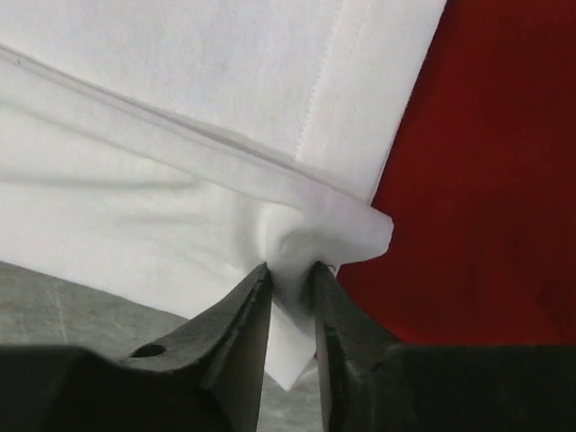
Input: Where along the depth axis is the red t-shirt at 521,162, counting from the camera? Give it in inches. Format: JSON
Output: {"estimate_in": 4.6}
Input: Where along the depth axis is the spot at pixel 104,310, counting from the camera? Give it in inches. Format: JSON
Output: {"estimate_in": 8.4}
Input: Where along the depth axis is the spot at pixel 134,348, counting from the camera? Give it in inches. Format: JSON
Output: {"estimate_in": 8.9}
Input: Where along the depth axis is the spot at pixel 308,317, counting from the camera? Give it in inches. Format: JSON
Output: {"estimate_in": 6.1}
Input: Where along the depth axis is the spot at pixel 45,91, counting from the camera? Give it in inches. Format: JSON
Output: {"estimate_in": 5.1}
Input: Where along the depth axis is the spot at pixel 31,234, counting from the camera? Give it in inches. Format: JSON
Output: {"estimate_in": 7.0}
